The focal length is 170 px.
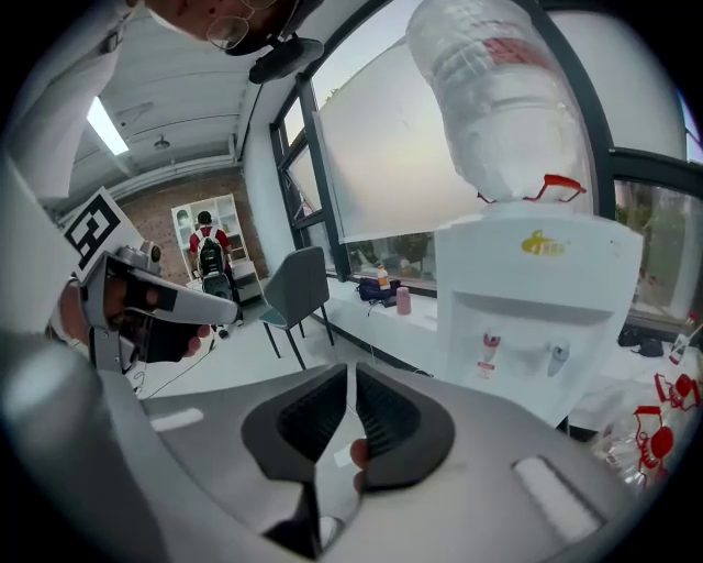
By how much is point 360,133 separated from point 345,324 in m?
1.404

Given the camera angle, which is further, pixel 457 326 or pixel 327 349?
pixel 327 349

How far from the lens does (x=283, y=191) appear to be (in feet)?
6.513

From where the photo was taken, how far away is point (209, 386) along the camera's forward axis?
96.5 cm

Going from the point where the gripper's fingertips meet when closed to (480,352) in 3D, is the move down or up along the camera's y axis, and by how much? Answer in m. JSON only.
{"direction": "down", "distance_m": 0.077}

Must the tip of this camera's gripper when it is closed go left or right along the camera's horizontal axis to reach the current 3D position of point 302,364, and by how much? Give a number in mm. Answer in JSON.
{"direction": "left", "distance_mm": 306}

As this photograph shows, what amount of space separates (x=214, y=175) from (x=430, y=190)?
11.087ft

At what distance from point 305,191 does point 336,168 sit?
0.643 metres

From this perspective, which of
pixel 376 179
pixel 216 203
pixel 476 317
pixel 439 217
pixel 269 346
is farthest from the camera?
pixel 216 203

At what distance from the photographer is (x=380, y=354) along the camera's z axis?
3.380 ft

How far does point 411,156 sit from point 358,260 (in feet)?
2.976

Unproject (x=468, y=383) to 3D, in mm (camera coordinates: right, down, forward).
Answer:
(257, 216, 280)

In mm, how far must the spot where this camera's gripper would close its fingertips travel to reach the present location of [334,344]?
1292

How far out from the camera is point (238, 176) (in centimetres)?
239.9

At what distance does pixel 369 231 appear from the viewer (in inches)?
48.50

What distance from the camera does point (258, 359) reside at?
4.192 feet

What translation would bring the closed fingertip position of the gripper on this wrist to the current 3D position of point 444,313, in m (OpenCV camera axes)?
(0.166, -0.001, 0.146)

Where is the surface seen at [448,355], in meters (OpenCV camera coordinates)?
(0.189, 0.138, 0.273)

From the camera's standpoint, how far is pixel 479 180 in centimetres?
21.0

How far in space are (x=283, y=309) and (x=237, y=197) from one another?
9.308ft

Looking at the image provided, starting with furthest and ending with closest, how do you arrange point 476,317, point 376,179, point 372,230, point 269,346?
point 269,346 → point 372,230 → point 376,179 → point 476,317

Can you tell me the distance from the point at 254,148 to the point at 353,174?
1674 millimetres

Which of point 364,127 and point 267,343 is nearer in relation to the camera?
point 364,127

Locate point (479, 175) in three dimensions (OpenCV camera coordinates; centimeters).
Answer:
(21.4, -17.6, 20.4)

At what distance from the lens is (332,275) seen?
1751 millimetres

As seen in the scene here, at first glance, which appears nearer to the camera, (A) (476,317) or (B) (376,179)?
(A) (476,317)

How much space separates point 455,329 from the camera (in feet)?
0.840
